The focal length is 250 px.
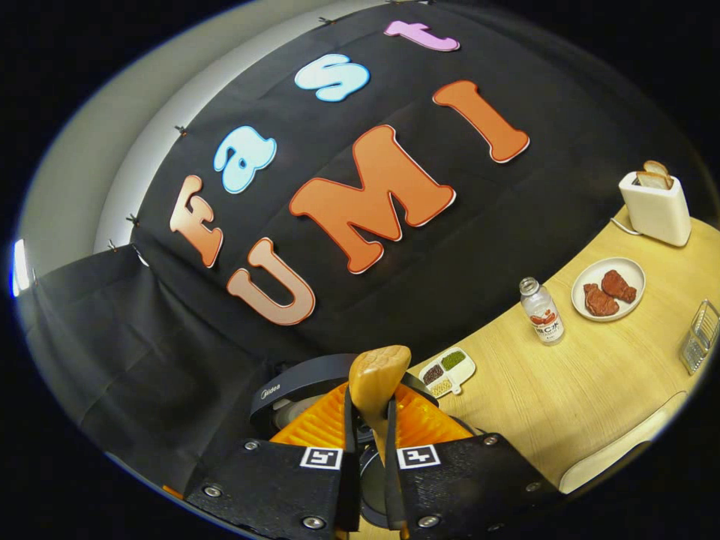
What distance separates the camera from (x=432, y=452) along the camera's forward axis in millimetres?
58

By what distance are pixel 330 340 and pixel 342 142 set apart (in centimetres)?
70.7

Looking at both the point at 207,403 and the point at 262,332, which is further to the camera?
the point at 262,332

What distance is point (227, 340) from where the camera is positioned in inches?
33.97

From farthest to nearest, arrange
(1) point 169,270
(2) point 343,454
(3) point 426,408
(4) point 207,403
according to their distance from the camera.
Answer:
(1) point 169,270 → (4) point 207,403 → (3) point 426,408 → (2) point 343,454

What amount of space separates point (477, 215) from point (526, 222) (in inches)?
6.19

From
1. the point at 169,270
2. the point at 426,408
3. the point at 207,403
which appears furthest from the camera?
the point at 169,270

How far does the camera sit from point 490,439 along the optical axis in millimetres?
58

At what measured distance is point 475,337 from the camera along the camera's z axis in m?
0.645

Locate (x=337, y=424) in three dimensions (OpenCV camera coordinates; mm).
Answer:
(-11, 79, 86)

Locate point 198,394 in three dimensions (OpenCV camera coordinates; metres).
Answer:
(-0.562, 0.479, 0.567)

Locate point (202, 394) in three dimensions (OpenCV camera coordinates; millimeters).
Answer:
(-552, 481, 577)

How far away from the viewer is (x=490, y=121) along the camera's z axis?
0.455 m

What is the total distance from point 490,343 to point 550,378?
0.814 feet

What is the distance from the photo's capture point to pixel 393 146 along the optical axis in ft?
1.754

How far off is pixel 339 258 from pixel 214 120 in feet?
2.503

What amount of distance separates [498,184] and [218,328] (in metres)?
1.162

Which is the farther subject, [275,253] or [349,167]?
[275,253]

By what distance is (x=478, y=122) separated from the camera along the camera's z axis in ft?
1.526

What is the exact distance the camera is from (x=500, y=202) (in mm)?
539

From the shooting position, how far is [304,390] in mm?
188

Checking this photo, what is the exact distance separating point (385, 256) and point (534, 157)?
56.0 cm

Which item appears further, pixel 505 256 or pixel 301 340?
pixel 301 340
